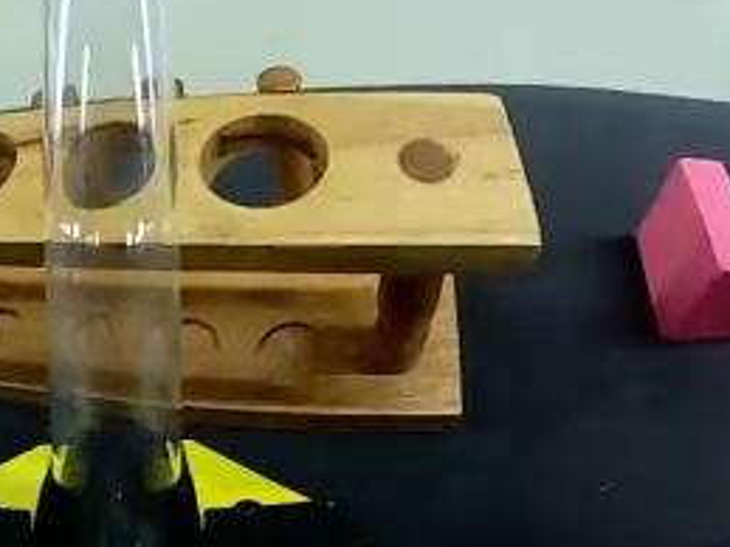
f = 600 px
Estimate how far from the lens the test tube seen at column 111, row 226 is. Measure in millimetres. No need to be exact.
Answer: 82 millimeters
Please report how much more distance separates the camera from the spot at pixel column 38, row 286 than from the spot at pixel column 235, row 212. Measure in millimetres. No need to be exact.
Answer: 69 millimeters
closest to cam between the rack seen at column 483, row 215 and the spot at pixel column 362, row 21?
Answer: the rack seen at column 483, row 215
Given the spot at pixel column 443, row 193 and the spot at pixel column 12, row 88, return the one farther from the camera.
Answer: the spot at pixel column 12, row 88
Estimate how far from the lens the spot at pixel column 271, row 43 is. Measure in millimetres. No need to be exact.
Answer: 1594 millimeters
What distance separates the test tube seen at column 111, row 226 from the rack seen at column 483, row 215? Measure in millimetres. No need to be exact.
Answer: 58 millimeters
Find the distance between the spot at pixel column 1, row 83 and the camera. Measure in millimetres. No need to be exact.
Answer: 1472 millimeters
